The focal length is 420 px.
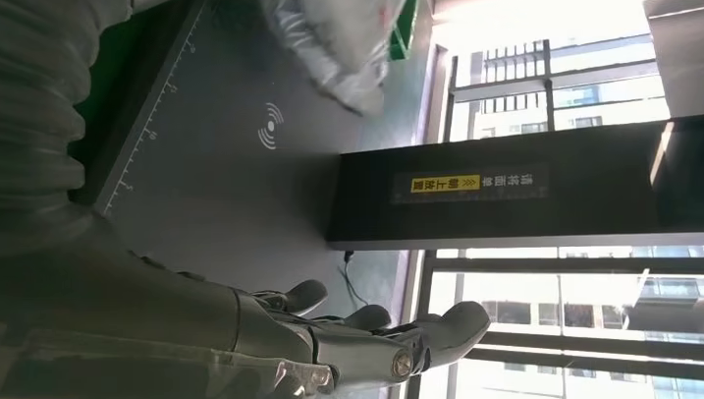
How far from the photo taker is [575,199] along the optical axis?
426 mm

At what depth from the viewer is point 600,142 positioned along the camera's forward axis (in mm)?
442

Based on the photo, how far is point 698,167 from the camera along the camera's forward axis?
0.39 metres

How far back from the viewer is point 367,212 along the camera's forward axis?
1.746 feet

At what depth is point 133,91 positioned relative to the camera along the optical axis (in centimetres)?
32.4
